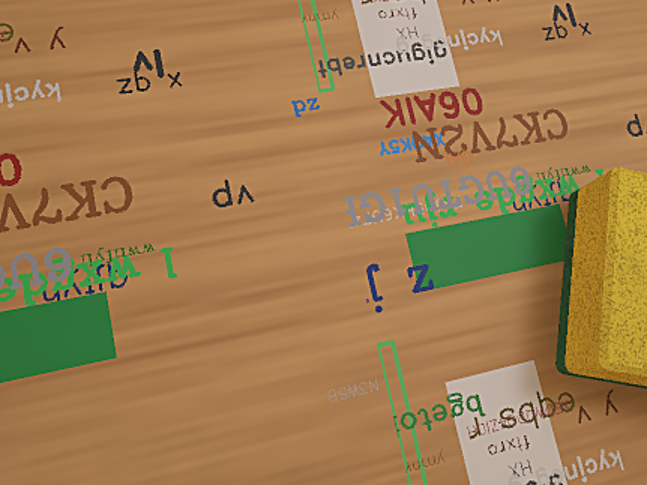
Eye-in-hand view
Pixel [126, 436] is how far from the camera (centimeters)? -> 22.9 centimetres
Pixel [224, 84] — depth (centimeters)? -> 25.6 centimetres
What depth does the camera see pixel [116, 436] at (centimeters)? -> 22.9 centimetres
